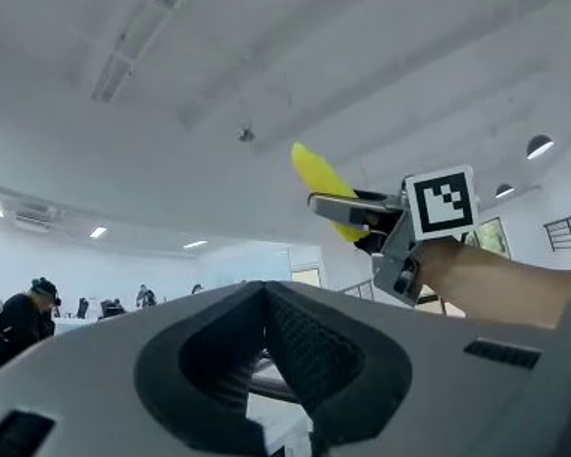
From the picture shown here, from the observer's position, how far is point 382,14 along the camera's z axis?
1.612 m

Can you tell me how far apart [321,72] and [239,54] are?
1065 millimetres

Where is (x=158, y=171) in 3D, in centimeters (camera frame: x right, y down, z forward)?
(-150.3, -62.3, 234.8)

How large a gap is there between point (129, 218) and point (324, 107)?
294.3 cm

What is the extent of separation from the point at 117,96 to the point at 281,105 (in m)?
2.119

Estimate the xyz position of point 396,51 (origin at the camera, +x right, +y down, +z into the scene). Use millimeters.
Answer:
(1464, -2100, 2130)

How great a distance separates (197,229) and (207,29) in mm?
2301

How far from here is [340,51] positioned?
2056 mm

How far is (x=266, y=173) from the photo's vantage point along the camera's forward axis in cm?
401.0

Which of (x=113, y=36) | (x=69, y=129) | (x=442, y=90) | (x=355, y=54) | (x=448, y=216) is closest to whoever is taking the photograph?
(x=448, y=216)

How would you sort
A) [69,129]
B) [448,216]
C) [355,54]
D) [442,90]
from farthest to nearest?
[442,90], [355,54], [69,129], [448,216]

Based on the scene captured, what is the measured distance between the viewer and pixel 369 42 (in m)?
1.973

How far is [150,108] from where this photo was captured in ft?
7.404

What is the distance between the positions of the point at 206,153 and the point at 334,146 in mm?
2271

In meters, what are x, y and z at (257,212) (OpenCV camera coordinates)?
(-0.475, -0.269, 3.781)

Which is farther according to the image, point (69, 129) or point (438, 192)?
point (69, 129)

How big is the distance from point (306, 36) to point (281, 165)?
8.791 ft

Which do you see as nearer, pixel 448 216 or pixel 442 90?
pixel 448 216

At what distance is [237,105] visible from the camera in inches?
103.10

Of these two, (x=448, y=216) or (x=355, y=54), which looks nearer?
(x=448, y=216)

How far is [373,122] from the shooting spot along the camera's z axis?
133.91 inches

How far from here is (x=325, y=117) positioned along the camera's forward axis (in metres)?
3.100

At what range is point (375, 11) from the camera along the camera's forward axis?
157.3 centimetres
